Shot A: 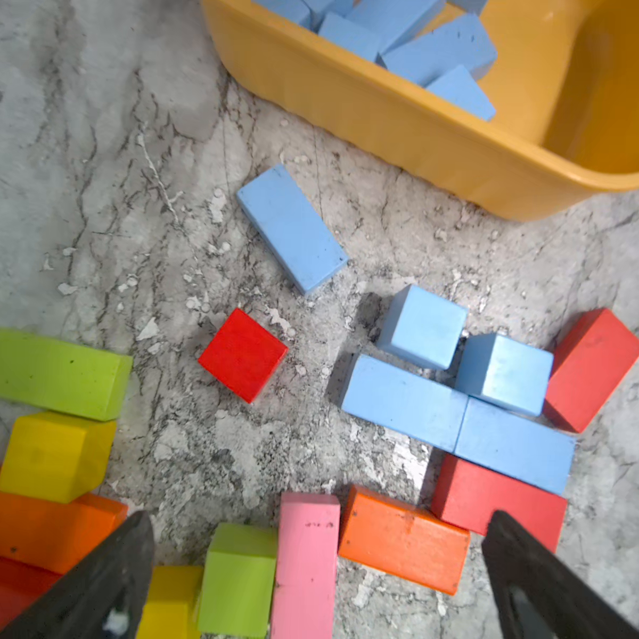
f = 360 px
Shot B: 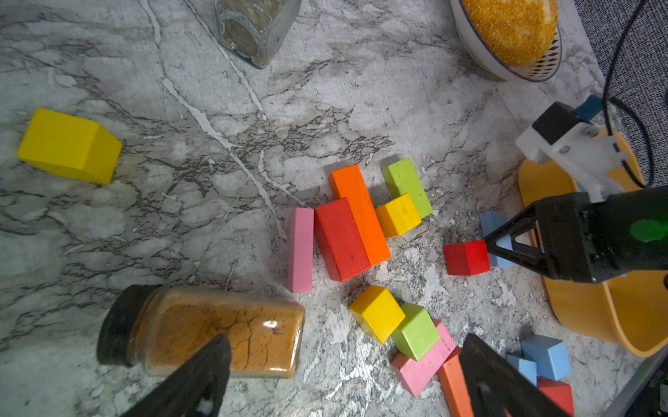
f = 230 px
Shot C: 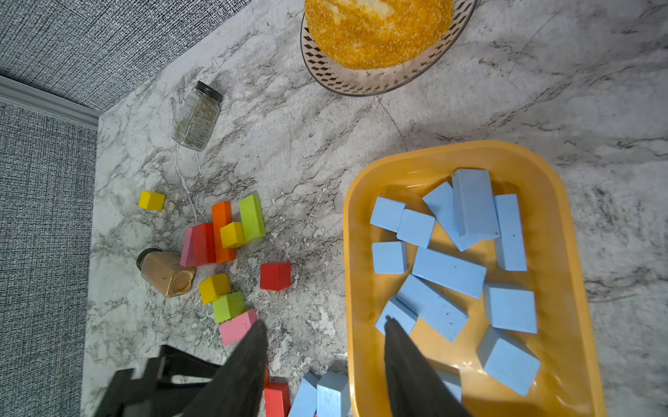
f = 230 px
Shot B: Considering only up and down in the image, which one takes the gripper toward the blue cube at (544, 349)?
down
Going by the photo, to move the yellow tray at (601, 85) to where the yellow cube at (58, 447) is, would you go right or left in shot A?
left
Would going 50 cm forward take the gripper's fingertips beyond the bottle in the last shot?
yes
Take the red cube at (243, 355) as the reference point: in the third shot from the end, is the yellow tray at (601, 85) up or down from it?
up
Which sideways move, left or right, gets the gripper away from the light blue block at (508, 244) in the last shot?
left
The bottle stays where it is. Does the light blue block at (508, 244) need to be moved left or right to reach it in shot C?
left
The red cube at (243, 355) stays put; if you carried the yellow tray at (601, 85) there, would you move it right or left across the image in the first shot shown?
left
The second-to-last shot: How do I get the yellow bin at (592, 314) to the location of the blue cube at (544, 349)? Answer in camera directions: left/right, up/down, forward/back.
left by 6 cm; down by 3 cm; back by 1 cm
